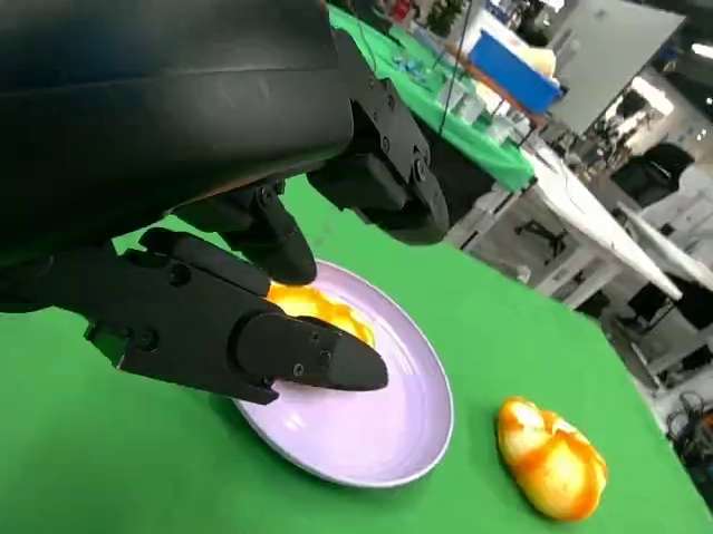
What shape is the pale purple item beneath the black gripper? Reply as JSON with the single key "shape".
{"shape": "round"}

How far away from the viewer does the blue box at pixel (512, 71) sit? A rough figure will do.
1.03m.

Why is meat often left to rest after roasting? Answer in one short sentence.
Resting helps the meat keep its juices when it is cut.

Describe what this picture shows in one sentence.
A black robotic gripper reaches over a light purple plate holding a yellow-orange item on a green tabletop, with a similar bread-like item to the right and a cluttered workspace behind.

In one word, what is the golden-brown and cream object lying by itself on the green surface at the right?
Bread

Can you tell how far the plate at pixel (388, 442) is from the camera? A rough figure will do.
0.31m.

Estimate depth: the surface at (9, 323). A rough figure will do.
0.23m.

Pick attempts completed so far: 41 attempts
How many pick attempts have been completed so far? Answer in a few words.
41 attempts

